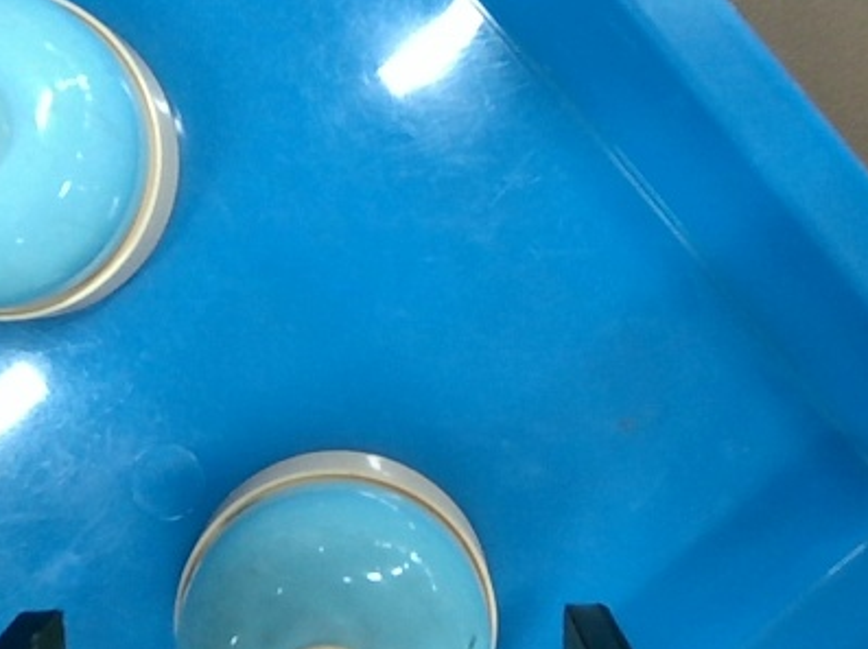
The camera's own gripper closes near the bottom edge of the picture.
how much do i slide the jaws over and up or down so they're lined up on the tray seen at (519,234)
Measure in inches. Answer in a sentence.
Shift 1.6 inches right and 2.9 inches up.
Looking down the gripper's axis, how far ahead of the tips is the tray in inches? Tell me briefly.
Estimated 0.7 inches.
